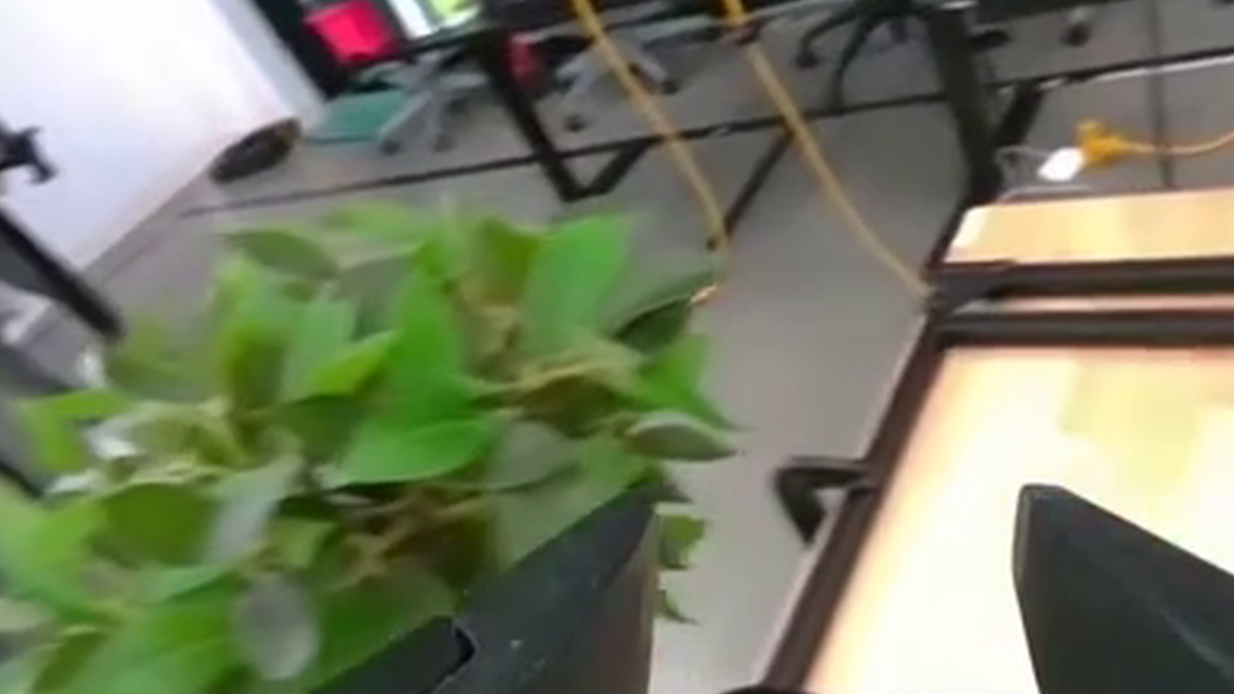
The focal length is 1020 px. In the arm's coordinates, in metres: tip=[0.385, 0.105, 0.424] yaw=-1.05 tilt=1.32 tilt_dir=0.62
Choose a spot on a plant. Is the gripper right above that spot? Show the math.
Plant: pixel (323, 455)
Where the gripper would land: below the image
Error right in the image ≈ -0.122 m
Error up in the image ≈ 0.092 m
Image right, in the arm's axes = (cos(yaw), sin(yaw)) = (cos(-1.05), sin(-1.05)) = (0.498, -0.867)
Image up, in the arm's axes = (-sin(yaw), cos(yaw)) = (0.867, 0.498)
Move = error right × image right + error up × image up = -0.122 × (0.498, -0.867) + 0.092 × (0.867, 0.498) = (0.019, 0.152) m
Goal = tip + move = (0.385, 0.105) + (0.019, 0.152) = (0.404, 0.257) m
Length of the move = √(0.019² + 0.152²) = 0.153 m
Lined up (within 0.02 m)? 0.153 ≥ 0.02, so no
